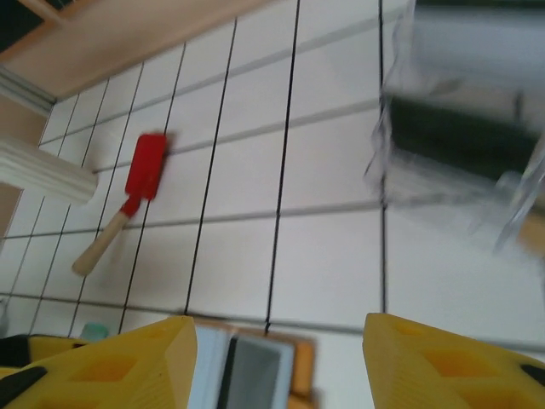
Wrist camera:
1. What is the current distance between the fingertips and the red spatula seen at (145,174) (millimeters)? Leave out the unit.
398
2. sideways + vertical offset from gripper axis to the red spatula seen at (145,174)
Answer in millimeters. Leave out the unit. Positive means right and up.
-172, -86
